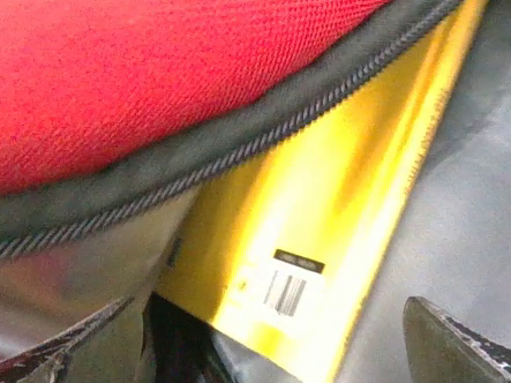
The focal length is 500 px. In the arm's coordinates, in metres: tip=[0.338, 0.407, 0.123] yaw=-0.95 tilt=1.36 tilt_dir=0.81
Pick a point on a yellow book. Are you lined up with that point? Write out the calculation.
Yellow book: at (340, 181)
Where the gripper would land if lowered vertically: (396, 350)
Gap right in the picture: about -0.004 m
Gap up in the picture: about 0.065 m
Picture right, in the arm's axes = (cos(yaw), sin(yaw)) = (cos(-0.95), sin(-0.95)) = (0.582, -0.813)
Picture up, in the arm's axes = (-sin(yaw), cos(yaw)) = (0.813, 0.582)
Move = gap right * picture right + gap up * picture up = -0.004 * (0.582, -0.813) + 0.065 * (0.813, 0.582) = (0.051, 0.041) m
New position = tip + move = (0.338, 0.407) + (0.051, 0.041) = (0.389, 0.448) m
Distance to move = sqrt(0.051^2 + 0.041^2) = 0.065 m
Lined up (within 0.02 m)? 0.065 >= 0.02, so no
